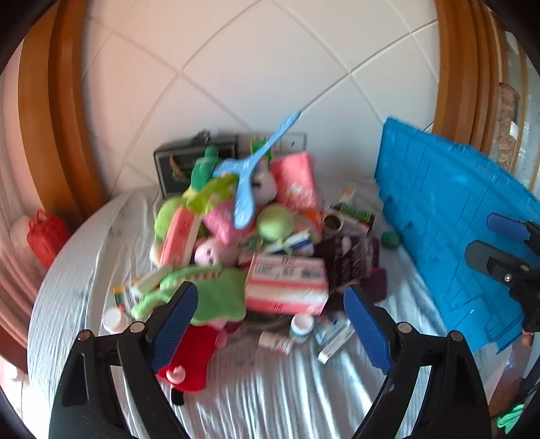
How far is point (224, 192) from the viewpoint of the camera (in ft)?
1.260

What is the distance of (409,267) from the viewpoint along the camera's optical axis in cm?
42.2

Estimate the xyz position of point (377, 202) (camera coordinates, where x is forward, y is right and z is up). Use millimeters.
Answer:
(664, 384, 92)

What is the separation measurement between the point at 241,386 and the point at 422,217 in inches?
18.27

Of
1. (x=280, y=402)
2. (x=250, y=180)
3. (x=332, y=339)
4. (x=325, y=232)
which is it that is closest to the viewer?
(x=280, y=402)

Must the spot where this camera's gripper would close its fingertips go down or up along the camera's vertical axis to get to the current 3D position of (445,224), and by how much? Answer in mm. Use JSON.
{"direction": "up", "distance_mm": 42}

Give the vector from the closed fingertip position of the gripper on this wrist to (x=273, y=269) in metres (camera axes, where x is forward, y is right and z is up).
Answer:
(0.181, 0.007, -0.027)

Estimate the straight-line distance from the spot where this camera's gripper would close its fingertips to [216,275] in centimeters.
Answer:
18.2

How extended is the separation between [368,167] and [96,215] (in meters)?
1.125

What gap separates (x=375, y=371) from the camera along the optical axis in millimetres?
254

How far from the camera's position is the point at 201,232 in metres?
0.388

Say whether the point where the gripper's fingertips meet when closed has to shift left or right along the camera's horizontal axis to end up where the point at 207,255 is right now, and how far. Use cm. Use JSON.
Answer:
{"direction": "left", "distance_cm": 9.8}

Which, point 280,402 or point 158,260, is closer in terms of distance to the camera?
point 280,402

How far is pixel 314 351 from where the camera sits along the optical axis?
0.295m

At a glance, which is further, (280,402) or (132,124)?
(132,124)

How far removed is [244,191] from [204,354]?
0.270m

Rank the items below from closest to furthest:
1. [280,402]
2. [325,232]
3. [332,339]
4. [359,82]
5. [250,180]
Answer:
[280,402] < [332,339] < [250,180] < [325,232] < [359,82]

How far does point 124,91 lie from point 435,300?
44.95 inches

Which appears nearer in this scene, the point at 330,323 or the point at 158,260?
the point at 330,323

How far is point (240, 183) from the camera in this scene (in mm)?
380

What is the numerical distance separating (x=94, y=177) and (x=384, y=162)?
1074 millimetres

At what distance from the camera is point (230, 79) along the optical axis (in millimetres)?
558

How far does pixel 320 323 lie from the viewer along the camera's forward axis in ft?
1.053

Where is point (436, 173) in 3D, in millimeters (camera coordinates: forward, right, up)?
(291, 319, 104)

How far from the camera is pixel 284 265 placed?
0.319 m

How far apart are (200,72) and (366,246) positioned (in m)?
0.719

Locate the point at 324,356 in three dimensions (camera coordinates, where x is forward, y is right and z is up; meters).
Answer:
(0.268, 0.085, -0.196)
